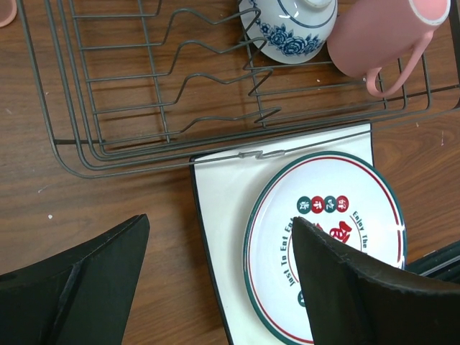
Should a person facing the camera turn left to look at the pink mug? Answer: yes
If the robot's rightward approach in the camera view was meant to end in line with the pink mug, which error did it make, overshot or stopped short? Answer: stopped short
